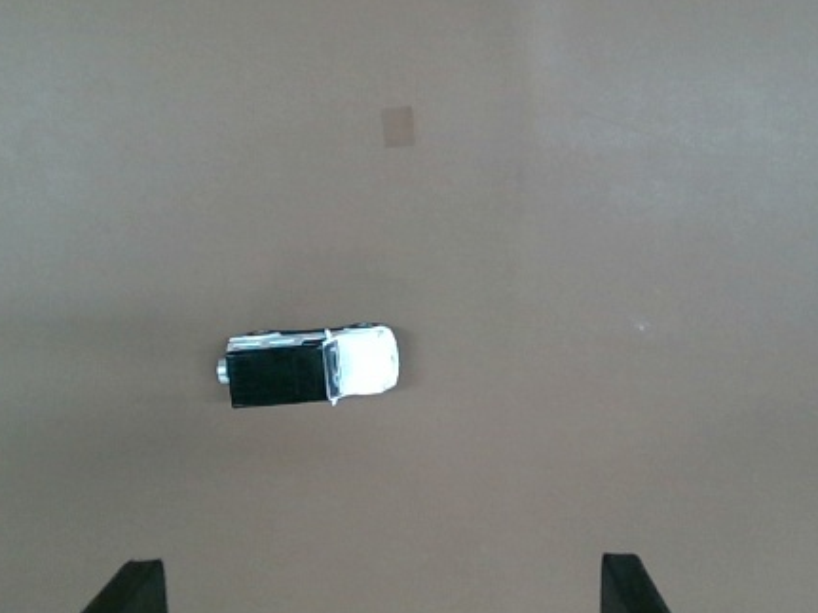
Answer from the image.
Query: Ignoring left-right and up-down, how far ahead of the fingers along the approach axis is the white jeep toy at 310,371?
(A) 17.2 centimeters (B) 8.0 centimeters (C) 37.0 centimeters (D) 3.7 centimeters
Result: (C)
Query: Which direction and how far sideways to align the fingertips with the white jeep toy at 310,371?
(A) left 8.1 centimeters (B) right 8.1 centimeters
Result: (A)
